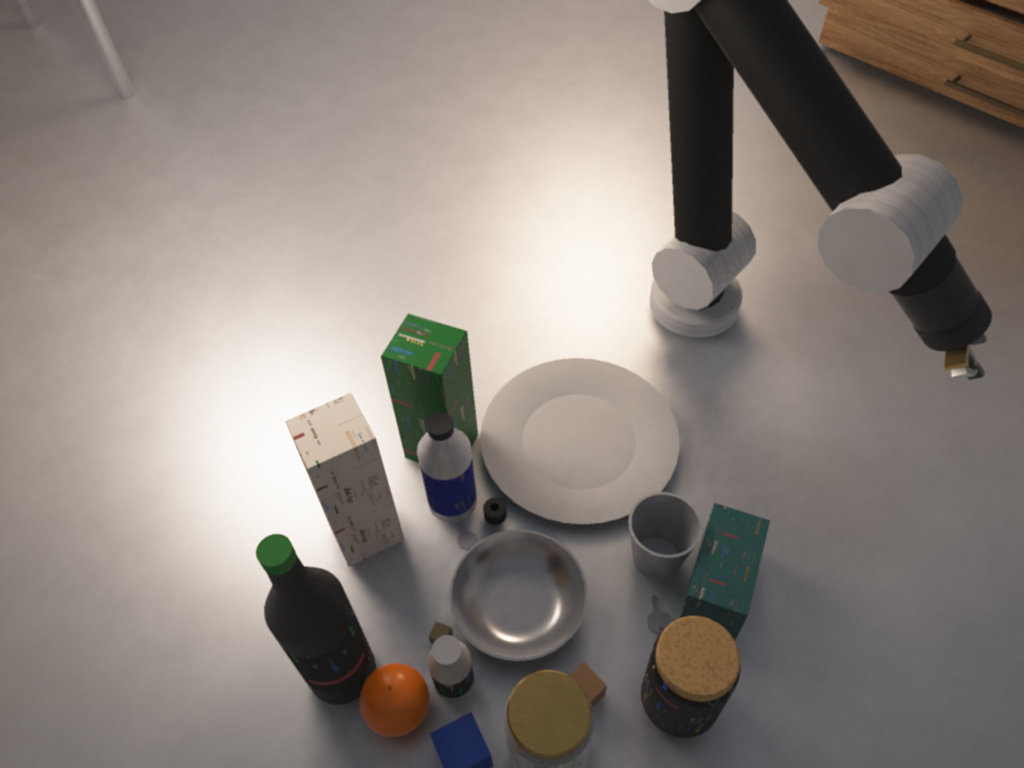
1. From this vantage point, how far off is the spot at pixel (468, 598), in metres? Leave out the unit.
0.969
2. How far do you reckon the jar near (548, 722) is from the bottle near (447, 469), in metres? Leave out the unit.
0.300
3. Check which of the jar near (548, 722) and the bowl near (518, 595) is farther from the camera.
bowl
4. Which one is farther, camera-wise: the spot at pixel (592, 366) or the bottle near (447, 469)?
spot at pixel (592, 366)
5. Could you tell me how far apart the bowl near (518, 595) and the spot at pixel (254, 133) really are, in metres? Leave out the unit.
1.015
